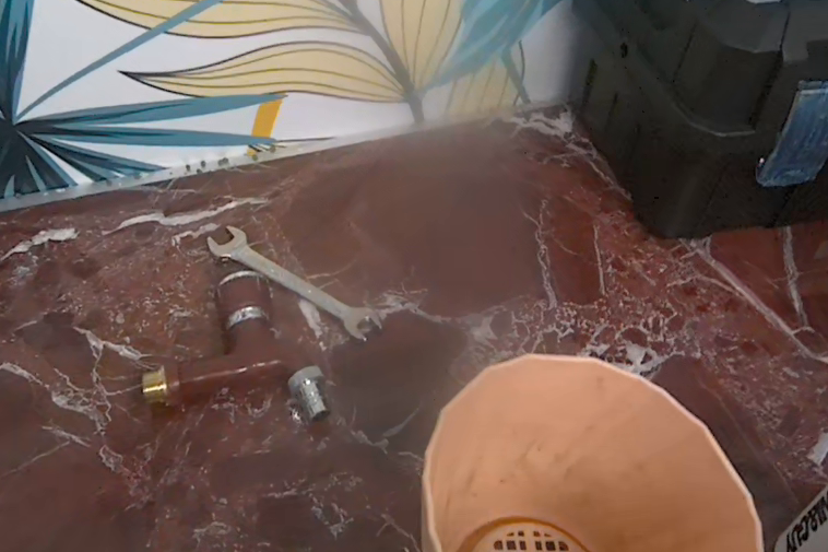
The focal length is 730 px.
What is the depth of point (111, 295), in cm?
53.3
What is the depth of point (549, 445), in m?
0.39
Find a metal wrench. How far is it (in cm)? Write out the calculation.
Position in the image: (362, 323)
Edges: (225, 241), (376, 329)
Apparent size = √((376 - 225)² + (329 - 241)²) = 175 px
True size ≈ 13.2 cm
Depth = focal length · true size / apparent size = 730 · 13.2 / 175 = 55.1 cm
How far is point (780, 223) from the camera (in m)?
0.58
